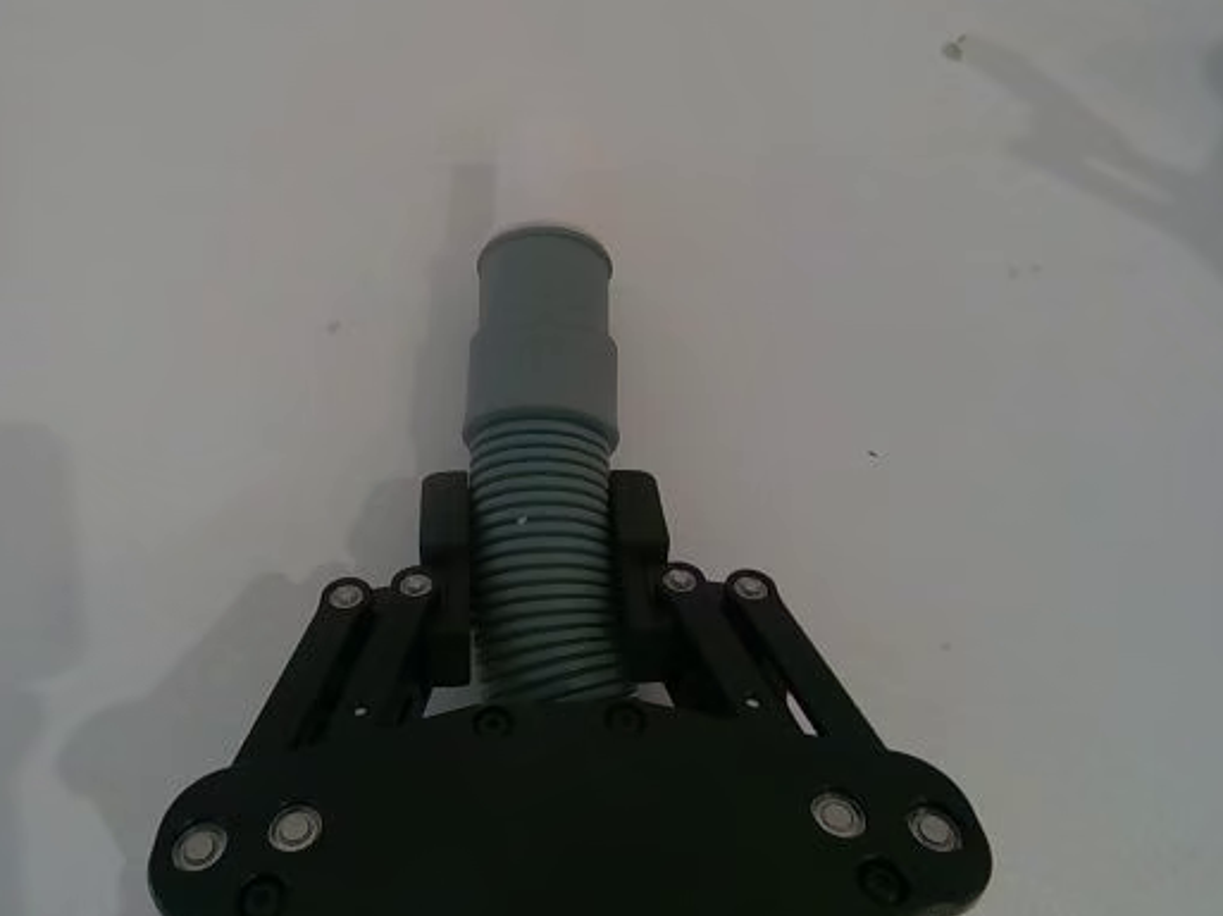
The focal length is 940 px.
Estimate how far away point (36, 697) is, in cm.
13.5
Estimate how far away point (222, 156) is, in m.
0.174
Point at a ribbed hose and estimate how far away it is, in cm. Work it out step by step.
Pixel: (544, 595)
Opposite edges: (471, 466), (610, 460)
Size in the image = √((610 − 471)² + (466 − 460)²) = 139 px
True size ≈ 2.3 cm
Distance from the camera = focal length × true size / size in the image = 940 × 2.3 / 139 = 15.6 cm
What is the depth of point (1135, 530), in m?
0.163
